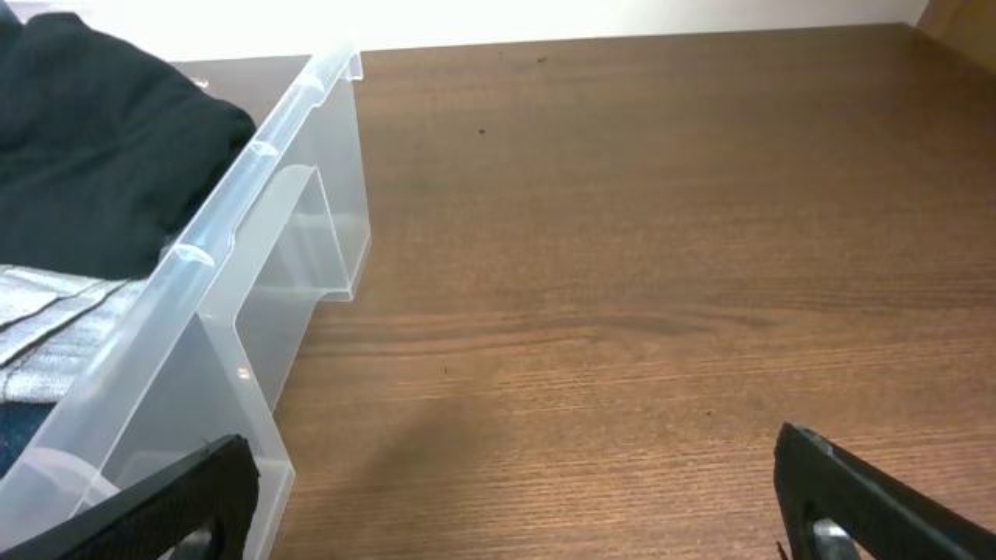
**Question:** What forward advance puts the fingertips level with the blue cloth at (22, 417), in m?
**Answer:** 0.060 metres

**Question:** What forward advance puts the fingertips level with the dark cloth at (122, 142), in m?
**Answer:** 0.148 metres

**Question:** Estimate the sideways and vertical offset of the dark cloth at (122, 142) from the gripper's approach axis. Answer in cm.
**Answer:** 16.2 centimetres to the left, then 3.5 centimetres up

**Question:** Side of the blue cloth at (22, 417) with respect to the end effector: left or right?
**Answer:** left

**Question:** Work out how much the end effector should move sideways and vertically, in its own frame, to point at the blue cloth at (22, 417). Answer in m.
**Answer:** 0.158 metres to the left, then 0.041 metres down

